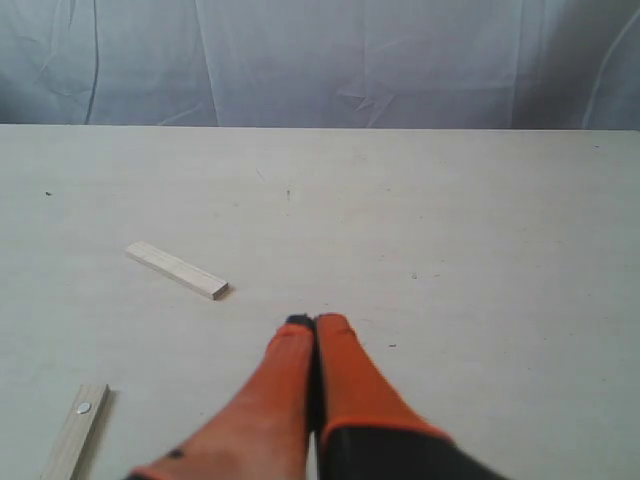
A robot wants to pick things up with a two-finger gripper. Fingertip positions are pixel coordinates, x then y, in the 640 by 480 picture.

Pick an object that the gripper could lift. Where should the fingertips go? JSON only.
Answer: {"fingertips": [[155, 285], [190, 260]]}

